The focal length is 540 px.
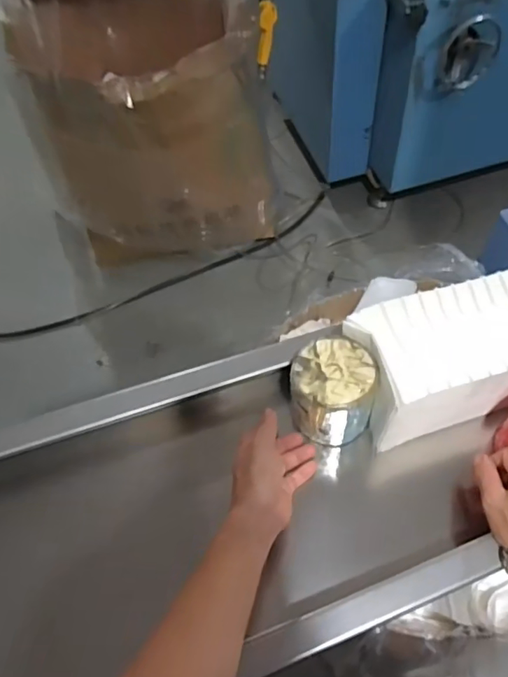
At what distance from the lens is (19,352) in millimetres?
1791

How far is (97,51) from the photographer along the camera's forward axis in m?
1.852

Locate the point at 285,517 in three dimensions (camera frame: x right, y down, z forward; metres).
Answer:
(0.032, 0.166, 0.480)

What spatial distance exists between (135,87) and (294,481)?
111.5cm

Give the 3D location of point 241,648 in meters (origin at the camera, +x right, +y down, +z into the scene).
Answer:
(-0.008, 0.255, 0.423)

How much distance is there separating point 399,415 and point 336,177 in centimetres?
157.0

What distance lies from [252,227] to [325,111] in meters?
0.486

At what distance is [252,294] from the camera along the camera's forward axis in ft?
5.756

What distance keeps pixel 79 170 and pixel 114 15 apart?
55.1cm

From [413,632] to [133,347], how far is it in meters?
1.279

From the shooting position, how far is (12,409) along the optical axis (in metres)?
1.721

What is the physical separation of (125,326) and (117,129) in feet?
1.831

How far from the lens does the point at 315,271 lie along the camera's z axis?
183.3 centimetres

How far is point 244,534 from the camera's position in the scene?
45.0cm

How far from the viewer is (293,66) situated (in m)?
1.901

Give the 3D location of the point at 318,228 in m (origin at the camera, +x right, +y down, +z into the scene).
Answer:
(0.253, -0.388, 1.980)

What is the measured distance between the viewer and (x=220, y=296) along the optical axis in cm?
175.4

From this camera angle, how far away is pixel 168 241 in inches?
73.23
